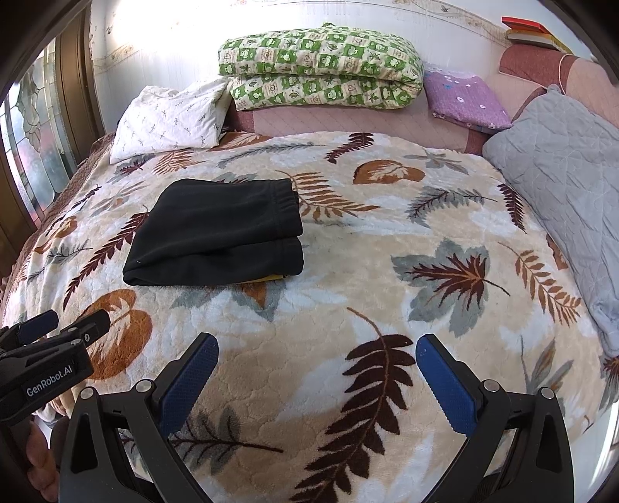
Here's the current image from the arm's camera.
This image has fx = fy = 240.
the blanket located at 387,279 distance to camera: 0.239 meters
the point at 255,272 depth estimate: 0.209 meters
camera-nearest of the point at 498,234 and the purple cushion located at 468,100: The point at 498,234
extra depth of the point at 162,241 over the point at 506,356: 0.058 meters
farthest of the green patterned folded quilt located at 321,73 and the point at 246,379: The green patterned folded quilt located at 321,73
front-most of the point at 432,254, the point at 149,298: The point at 149,298
